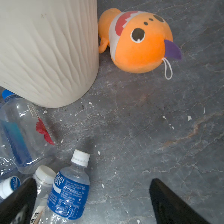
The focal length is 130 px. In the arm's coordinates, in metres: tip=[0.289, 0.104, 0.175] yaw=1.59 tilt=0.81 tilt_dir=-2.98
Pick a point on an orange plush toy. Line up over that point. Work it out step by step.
Orange plush toy: at (137, 42)
Spot straight below the gripper: (104, 168)
Offset right in the image: about 0.068 m
Offset up in the image: about 0.190 m
Image right, in the arm's axes = (cos(yaw), sin(yaw)) = (cos(1.59), sin(1.59)) = (-0.019, 1.000)
Image up, in the arm's axes = (-sin(yaw), cos(yaw)) = (-1.000, -0.019)
Move = offset right * image right + offset up * image up = 0.068 * (-0.019, 1.000) + 0.190 * (-1.000, -0.019) = (-0.191, 0.064) m
New position = tip + move = (0.289, 0.104) + (-0.191, 0.064) = (0.098, 0.168) m
Length of the move = sqrt((-0.191)^2 + 0.064^2) = 0.201 m
Lined up to begin with (within 0.02 m)? 0.201 >= 0.02, so no
